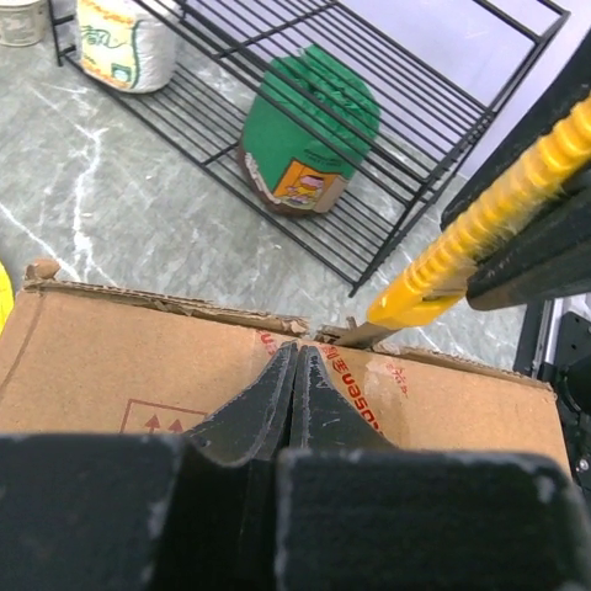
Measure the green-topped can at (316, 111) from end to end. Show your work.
Physical size ≈ 14.2 cm
Opposite edges: (263, 191), (346, 67)
Apparent size = √((346 − 263)² + (191 − 67)²) = 149 px
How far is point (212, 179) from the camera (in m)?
0.518
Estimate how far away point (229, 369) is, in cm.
14.2
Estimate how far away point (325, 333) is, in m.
0.162
